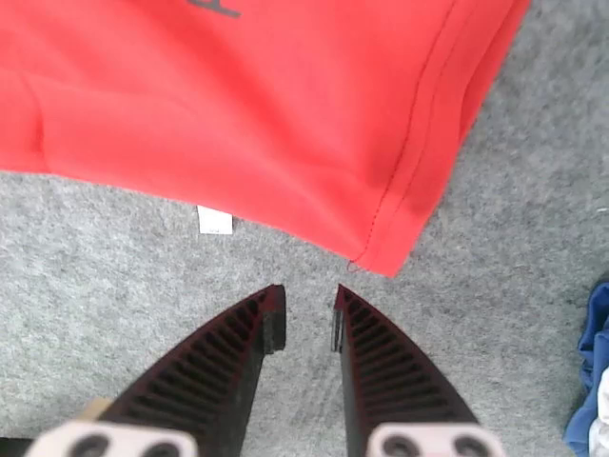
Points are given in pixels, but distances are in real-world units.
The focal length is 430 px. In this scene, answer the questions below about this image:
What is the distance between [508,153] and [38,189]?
0.641 ft

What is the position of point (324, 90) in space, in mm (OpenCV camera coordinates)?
(4, -50, 157)

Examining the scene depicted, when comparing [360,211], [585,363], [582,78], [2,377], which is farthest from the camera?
[2,377]

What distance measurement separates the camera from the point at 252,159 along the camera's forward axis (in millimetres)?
173

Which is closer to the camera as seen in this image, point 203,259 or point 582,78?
point 582,78

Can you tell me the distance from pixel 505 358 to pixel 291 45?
0.599 ft

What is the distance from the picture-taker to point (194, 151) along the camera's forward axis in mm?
173

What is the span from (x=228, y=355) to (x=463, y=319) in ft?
0.47

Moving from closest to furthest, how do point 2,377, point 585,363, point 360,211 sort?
point 360,211
point 585,363
point 2,377

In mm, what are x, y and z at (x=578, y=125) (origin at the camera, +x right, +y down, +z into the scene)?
(96, -38, 156)

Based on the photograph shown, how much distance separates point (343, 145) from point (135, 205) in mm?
94

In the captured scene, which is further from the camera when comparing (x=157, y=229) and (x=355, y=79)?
(x=157, y=229)

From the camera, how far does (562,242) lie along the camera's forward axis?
0.601ft

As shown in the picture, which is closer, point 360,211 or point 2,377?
point 360,211

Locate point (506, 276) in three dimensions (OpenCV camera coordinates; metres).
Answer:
(0.087, 0.022, 0.195)

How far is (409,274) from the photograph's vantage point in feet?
0.65

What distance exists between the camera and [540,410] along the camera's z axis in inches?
9.48

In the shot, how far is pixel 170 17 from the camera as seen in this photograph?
5.82 inches

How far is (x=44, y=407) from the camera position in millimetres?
262

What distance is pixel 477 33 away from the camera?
0.14 meters

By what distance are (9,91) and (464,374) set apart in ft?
0.80

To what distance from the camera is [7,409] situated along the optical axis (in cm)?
26.2

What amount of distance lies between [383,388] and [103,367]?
0.672 ft
